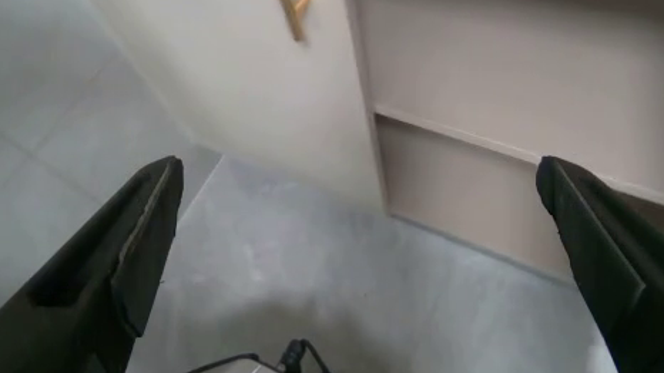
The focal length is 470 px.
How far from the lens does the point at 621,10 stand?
0.534 metres

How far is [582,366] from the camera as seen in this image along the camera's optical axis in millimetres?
712

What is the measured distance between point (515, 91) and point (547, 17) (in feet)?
0.360

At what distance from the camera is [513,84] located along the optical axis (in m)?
0.525

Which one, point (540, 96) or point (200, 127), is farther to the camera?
point (200, 127)

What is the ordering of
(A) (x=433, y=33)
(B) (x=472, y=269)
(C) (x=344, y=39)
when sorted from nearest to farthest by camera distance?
(C) (x=344, y=39), (A) (x=433, y=33), (B) (x=472, y=269)

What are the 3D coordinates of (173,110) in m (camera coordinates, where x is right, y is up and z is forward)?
(-0.285, 0.137, 0.834)

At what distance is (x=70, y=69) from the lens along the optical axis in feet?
2.102

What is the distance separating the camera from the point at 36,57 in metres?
0.600

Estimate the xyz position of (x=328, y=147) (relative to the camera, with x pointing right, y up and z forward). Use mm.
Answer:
(-5, 56, 659)

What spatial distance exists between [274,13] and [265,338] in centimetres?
60.9

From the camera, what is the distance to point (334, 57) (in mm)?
461

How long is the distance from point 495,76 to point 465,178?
26.8 centimetres

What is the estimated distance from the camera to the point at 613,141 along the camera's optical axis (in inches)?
18.67

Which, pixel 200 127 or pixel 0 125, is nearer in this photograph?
pixel 0 125

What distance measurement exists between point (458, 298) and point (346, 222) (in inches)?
9.52

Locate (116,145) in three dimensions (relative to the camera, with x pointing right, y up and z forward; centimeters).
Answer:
(-36.1, 6.8, 77.7)

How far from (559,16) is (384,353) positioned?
22.51 inches

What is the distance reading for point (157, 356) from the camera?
91.1 cm

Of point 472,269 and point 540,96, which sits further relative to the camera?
point 472,269

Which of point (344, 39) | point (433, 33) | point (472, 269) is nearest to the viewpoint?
point (344, 39)

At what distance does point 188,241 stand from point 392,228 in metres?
0.422

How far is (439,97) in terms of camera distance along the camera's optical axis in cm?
53.4
